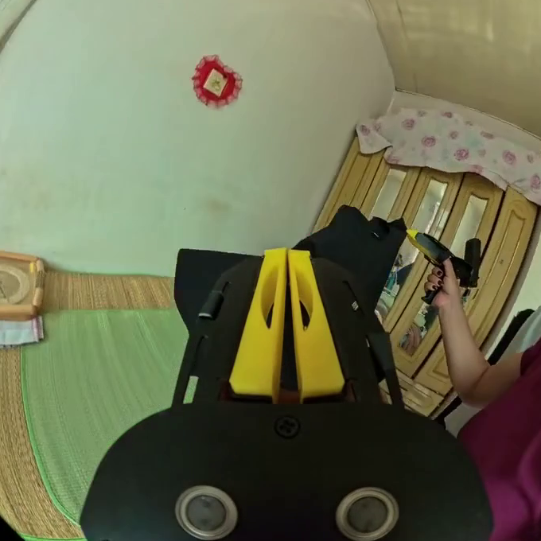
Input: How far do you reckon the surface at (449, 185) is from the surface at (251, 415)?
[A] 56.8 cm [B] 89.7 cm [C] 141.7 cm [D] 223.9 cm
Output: [D] 223.9 cm
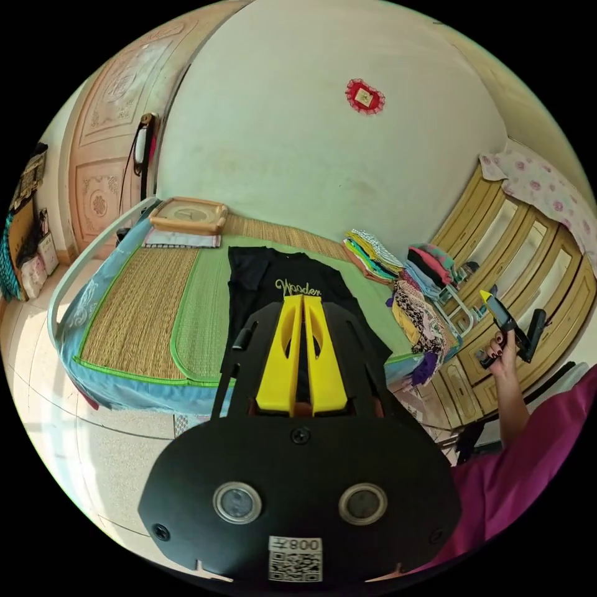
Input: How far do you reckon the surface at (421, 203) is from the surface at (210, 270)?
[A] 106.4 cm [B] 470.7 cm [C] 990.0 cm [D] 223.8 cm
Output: [D] 223.8 cm
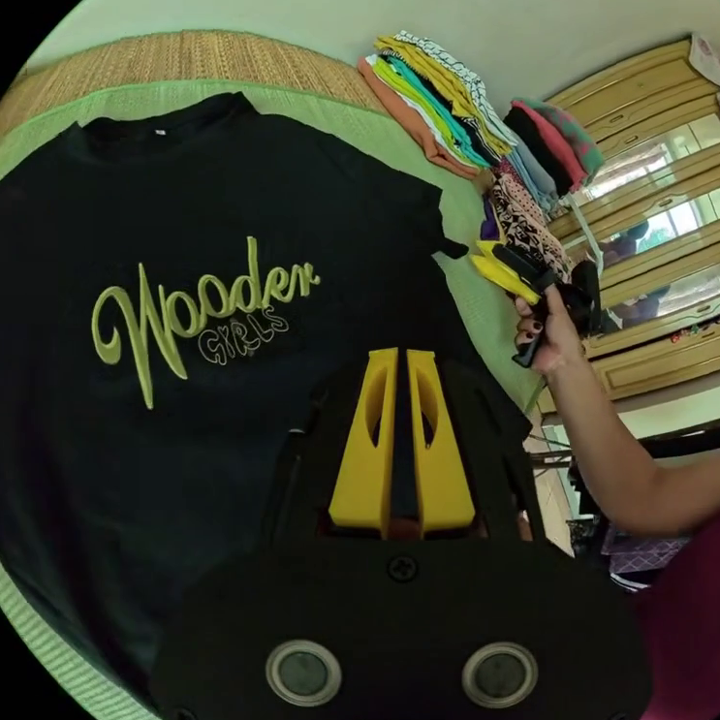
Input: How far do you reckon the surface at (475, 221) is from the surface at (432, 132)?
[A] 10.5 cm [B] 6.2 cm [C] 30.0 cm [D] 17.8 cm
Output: [C] 30.0 cm
